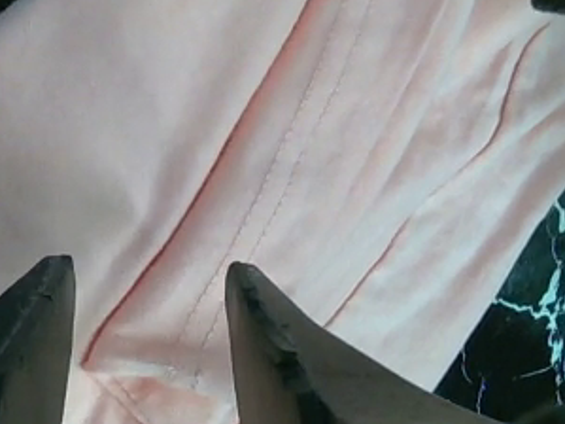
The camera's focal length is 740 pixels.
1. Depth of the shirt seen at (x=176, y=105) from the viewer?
6.6 inches
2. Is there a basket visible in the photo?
No, there is no basket visible in the photo.
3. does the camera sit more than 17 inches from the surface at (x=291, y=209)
no
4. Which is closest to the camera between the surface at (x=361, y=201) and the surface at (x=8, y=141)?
the surface at (x=8, y=141)
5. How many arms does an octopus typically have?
An octopus typically has eight arms.
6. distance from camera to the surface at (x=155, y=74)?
6.4 inches
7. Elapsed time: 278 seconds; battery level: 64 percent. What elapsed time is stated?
The stated elapsed time is 278 seconds.
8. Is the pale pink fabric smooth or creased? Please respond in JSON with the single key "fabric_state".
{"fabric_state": "creased"}
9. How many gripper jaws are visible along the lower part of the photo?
Two gripper jaws are visible.
